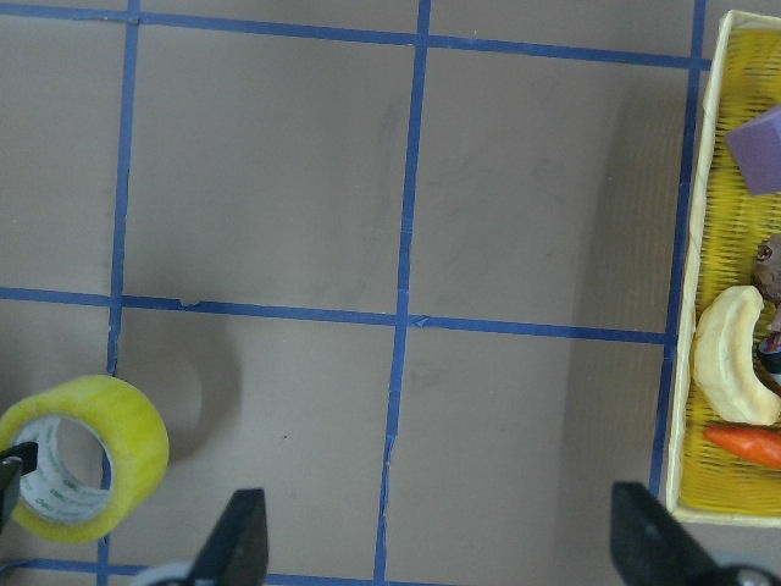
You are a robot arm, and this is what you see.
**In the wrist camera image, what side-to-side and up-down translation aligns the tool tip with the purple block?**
Right: 26.9 centimetres / up: 14.8 centimetres.

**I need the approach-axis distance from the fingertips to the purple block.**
30.2 centimetres.

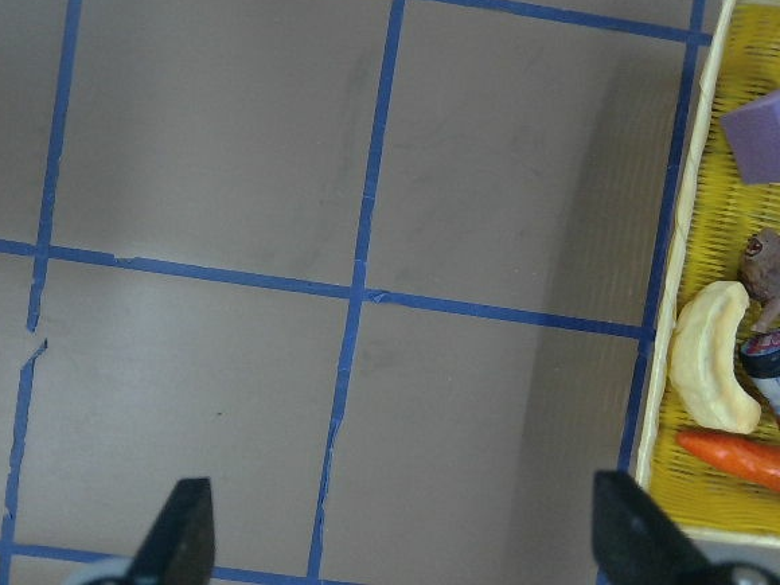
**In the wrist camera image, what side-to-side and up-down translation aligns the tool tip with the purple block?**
Right: 27.5 centimetres / up: 12.7 centimetres.

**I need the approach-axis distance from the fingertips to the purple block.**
31.0 centimetres.

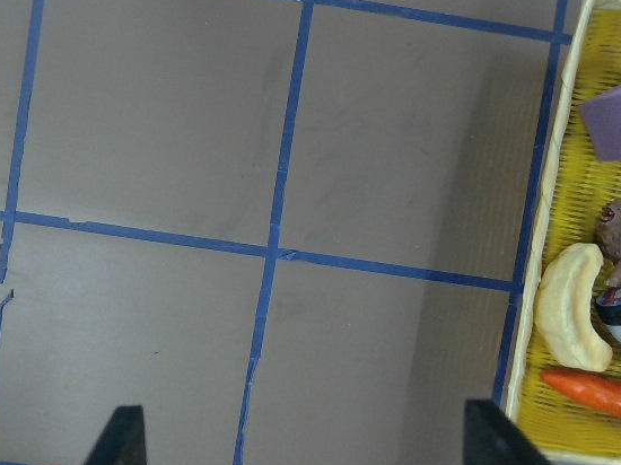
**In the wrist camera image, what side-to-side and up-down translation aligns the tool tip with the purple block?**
Right: 28.0 centimetres / up: 12.7 centimetres.

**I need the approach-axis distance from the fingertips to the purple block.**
31.0 centimetres.

